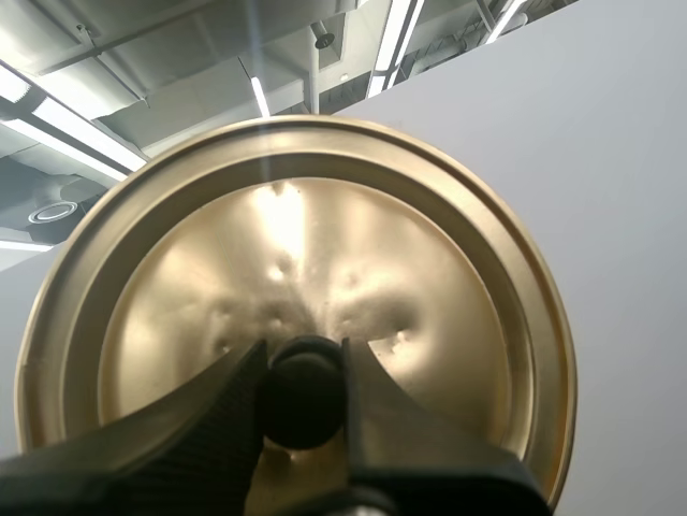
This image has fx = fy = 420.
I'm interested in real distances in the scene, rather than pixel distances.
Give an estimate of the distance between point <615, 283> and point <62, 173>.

1.506m

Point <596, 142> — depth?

0.312m

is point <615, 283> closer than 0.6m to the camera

yes

